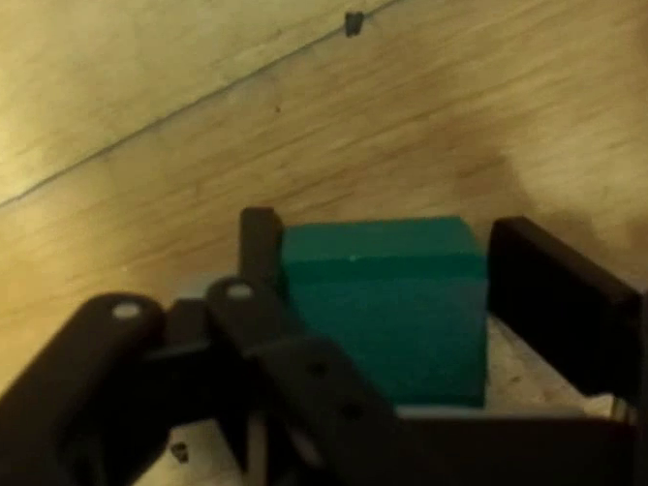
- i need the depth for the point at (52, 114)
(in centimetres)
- Approximately 18.8 centimetres.
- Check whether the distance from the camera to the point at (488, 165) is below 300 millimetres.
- yep
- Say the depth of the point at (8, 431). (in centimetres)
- It's roughly 8.6 centimetres from the lens.
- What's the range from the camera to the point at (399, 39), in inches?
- Its depth is about 7.1 inches.
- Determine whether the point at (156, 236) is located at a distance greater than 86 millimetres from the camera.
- yep
